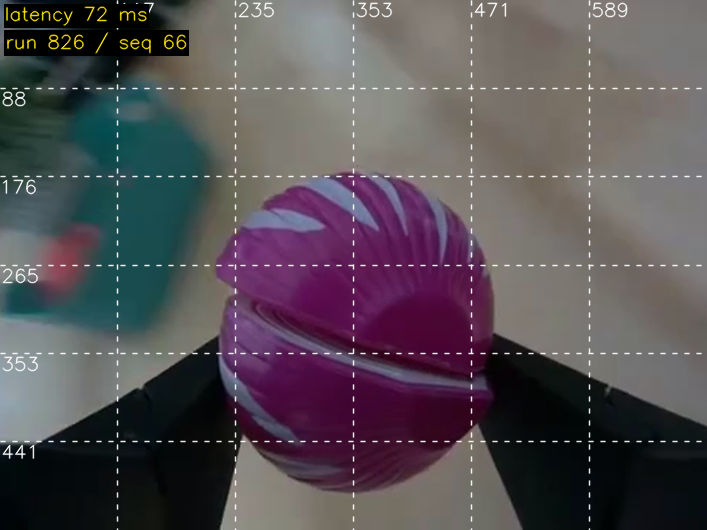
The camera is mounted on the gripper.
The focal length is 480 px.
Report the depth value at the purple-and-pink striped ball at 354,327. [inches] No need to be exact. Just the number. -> 3
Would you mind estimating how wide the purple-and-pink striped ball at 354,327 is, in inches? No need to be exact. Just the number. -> 2
